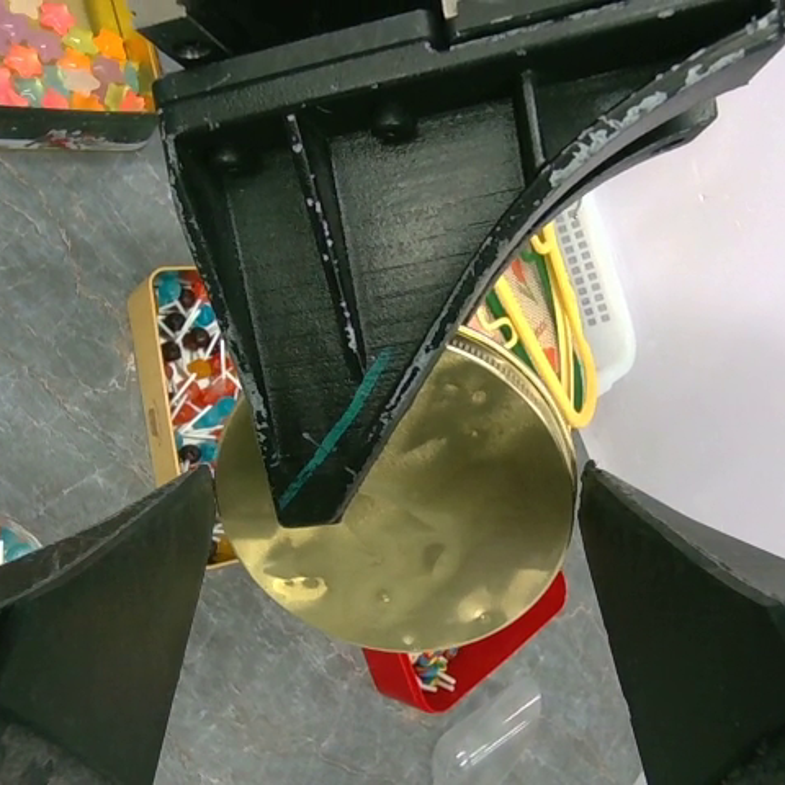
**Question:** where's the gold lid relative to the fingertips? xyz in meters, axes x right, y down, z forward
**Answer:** (0.012, 0.013, -0.006)

